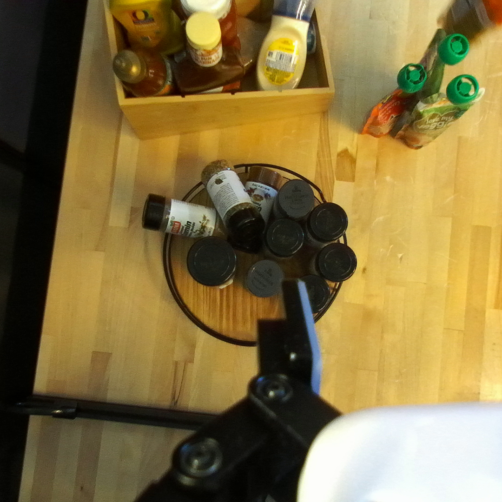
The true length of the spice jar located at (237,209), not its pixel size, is 131 millimeters.
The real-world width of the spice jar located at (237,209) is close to 41 millimeters.
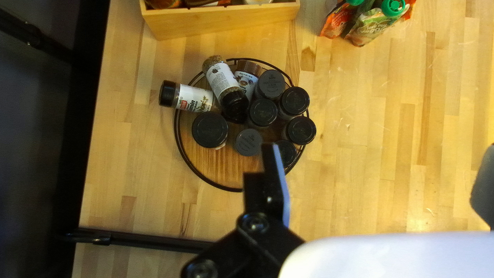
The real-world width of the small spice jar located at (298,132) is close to 46 millimeters.
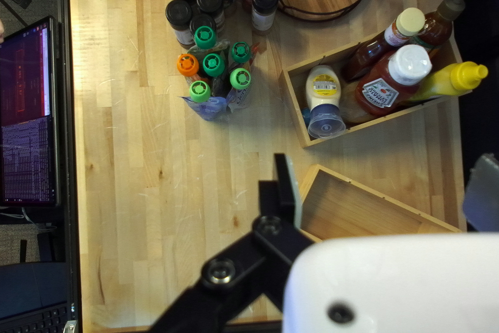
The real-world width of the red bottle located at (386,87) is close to 71 millimeters.
